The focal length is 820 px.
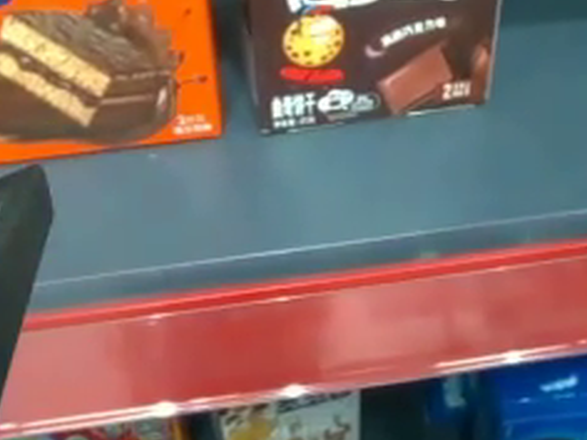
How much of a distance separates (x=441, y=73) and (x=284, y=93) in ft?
0.203

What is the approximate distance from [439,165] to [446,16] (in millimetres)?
55

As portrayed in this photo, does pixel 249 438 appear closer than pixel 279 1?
No

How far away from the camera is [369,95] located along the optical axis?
0.320 meters

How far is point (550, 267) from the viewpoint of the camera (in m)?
0.278

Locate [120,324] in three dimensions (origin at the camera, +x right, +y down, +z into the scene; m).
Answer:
(-0.056, 0.034, 0.270)

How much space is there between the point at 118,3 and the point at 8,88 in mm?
55

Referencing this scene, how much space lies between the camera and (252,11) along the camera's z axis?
11.26 inches

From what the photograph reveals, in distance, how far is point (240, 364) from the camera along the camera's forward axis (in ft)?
0.906

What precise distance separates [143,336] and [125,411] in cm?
2.7

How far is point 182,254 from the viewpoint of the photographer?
27.9 centimetres

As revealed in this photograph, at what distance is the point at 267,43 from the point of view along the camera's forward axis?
11.63 inches

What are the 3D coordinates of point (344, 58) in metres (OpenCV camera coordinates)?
(0.020, -0.061, 0.306)

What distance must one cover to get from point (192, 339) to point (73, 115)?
0.327 feet

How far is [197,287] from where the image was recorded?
0.277 meters

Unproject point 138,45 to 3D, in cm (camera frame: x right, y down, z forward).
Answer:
(-5.4, -6.2, 29.0)

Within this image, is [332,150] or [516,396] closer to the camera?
[332,150]

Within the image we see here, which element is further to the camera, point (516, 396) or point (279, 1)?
point (516, 396)

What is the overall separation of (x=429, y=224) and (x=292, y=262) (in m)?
0.049

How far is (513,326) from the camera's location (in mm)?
281

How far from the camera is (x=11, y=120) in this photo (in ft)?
1.013
